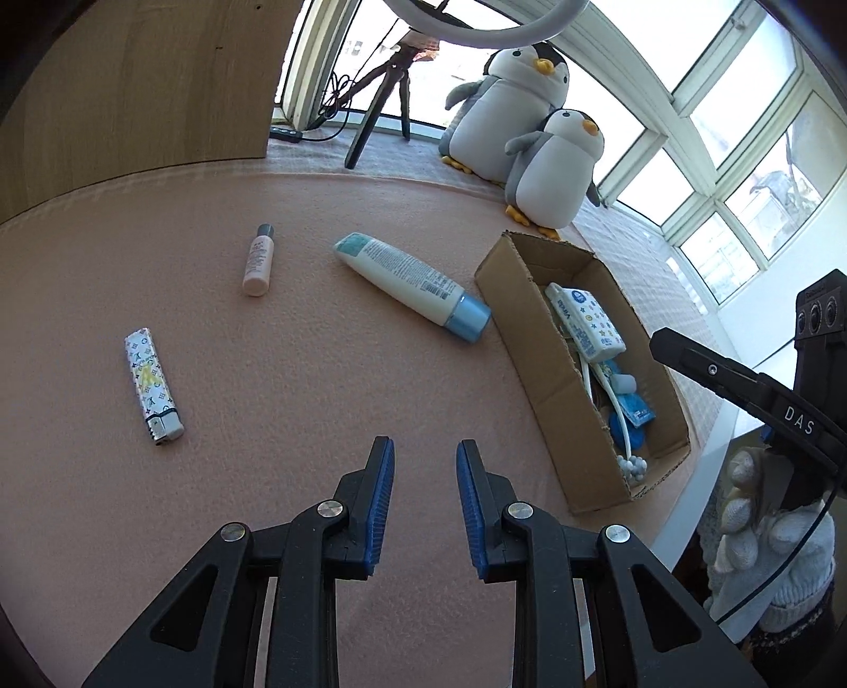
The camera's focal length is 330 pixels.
- Wedging a spacer between the patterned lighter and the blue cap at (468, 317), should it be placed just left or right of the blue cap at (468, 317) in the image?
- Left
- Which way should the gripper drift, right or left, to bump into the patterned lighter?
- Left
